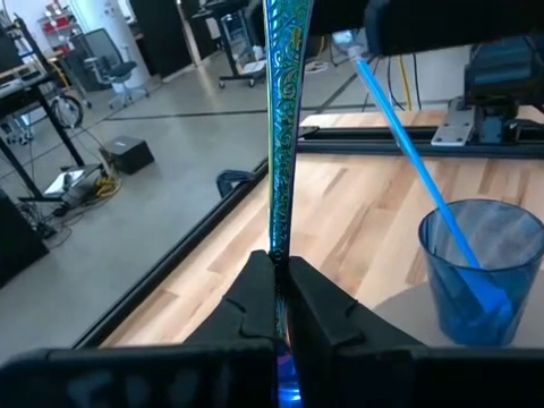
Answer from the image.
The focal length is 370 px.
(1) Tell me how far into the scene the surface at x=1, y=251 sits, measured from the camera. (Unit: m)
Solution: 2.237 meters
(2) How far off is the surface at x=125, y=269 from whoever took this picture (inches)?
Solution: 81.6 inches
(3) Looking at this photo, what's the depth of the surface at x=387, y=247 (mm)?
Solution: 475 millimeters
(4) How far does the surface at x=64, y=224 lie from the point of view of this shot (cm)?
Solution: 276.2 centimeters
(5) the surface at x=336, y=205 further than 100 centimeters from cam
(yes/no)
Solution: no
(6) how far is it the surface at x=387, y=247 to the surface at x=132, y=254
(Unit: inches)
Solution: 78.6 inches
